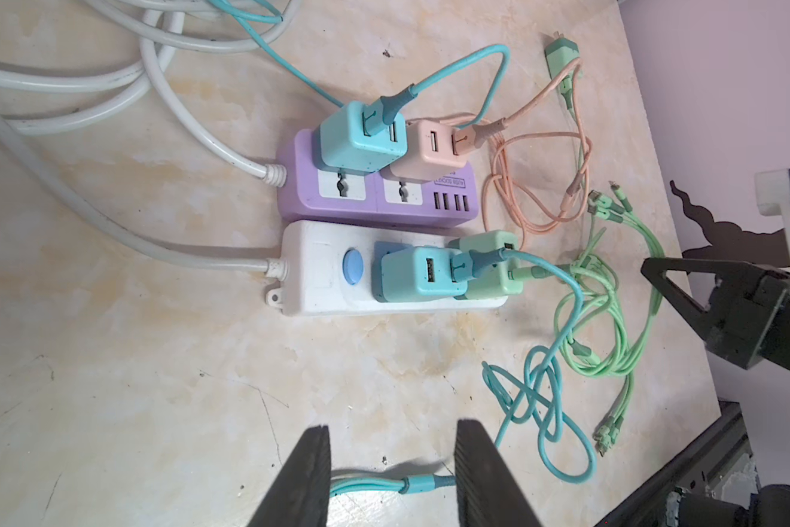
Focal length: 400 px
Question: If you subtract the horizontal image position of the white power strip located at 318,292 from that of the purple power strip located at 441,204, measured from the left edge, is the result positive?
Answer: yes

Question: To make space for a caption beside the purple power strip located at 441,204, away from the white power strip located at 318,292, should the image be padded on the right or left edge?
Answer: right

